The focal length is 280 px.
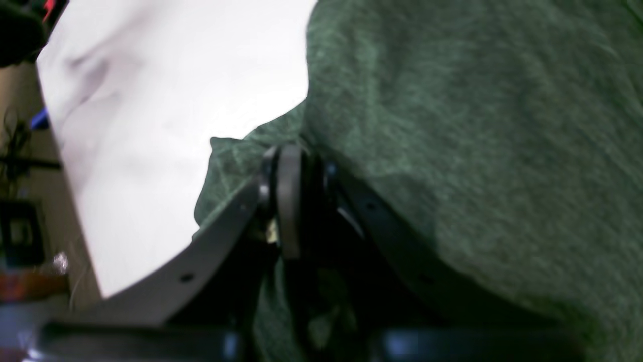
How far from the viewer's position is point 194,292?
53 millimetres

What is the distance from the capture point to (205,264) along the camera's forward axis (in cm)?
6.1

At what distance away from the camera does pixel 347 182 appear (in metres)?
0.094

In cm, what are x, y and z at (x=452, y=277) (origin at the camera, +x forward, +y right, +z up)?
(5.9, 2.8, -2.1)

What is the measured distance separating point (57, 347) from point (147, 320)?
0.012 meters

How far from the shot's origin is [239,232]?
7.2 cm

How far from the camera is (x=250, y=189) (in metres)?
0.091

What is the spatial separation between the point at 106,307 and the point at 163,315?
0.037 feet

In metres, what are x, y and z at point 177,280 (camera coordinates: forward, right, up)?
(0.056, -0.029, -0.020)

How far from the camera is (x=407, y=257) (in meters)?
0.064

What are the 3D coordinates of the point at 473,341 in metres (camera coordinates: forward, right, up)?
(0.038, 0.021, -0.022)

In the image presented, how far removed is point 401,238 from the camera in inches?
2.79

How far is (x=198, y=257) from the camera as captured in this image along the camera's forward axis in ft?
0.207

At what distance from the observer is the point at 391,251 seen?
0.066 m

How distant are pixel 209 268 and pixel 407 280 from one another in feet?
0.139
